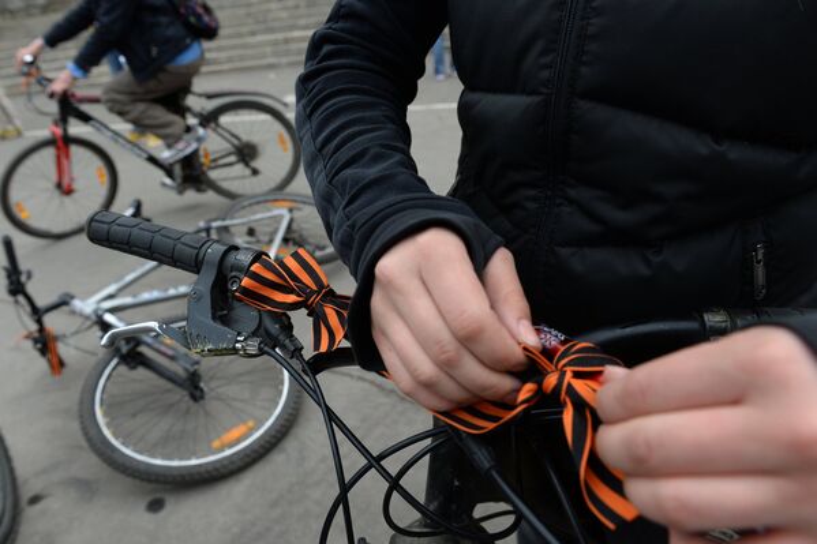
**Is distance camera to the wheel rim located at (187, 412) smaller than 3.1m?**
yes

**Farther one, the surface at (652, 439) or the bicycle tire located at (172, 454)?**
the bicycle tire located at (172, 454)

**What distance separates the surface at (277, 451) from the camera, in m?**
approximately 2.20m

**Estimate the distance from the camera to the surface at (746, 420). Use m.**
approximately 0.64m

